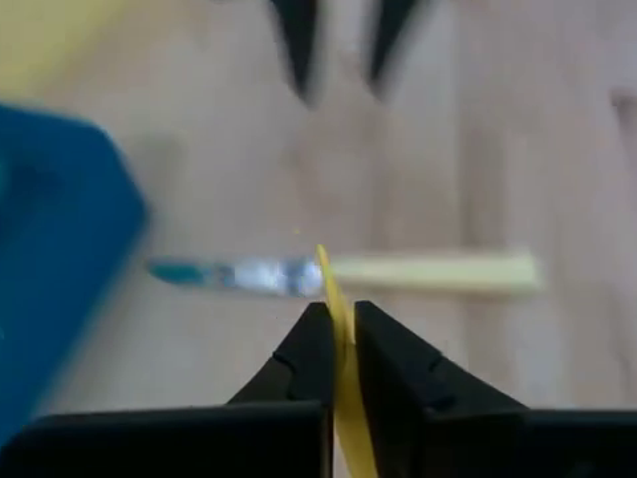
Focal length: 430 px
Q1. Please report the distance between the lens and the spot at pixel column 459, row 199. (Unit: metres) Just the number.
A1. 0.251

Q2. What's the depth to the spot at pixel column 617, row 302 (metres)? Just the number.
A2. 0.215

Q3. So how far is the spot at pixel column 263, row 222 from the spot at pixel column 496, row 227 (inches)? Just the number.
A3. 5.3

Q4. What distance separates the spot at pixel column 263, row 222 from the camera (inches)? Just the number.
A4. 10.3

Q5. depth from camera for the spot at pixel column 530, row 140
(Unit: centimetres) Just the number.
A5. 26.3

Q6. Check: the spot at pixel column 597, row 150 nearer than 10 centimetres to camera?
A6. no

